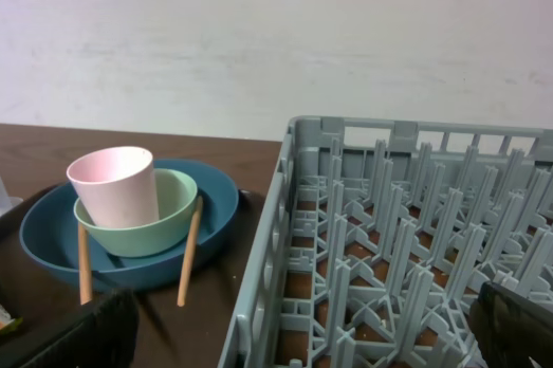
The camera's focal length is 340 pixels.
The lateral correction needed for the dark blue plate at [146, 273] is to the left.
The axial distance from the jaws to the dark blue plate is 15.5 cm.
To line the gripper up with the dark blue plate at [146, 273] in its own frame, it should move 12.7 cm left and 10.9 cm down.
